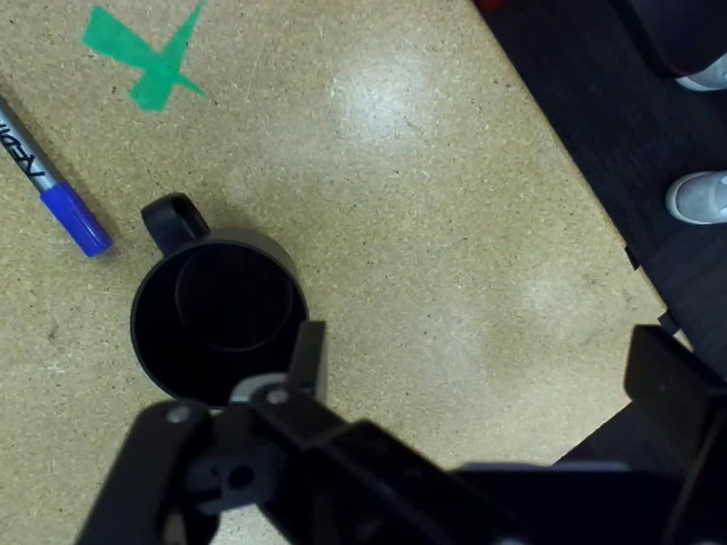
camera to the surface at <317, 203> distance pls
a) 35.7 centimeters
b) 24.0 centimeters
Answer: a
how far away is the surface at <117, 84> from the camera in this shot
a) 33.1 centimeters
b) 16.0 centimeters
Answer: a
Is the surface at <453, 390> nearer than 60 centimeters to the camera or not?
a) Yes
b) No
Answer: a
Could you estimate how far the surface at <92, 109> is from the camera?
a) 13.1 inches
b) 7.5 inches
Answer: a
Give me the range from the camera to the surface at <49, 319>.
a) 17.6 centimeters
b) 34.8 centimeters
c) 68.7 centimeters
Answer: b
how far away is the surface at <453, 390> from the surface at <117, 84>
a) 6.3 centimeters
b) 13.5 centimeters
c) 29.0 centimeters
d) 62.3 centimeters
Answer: c
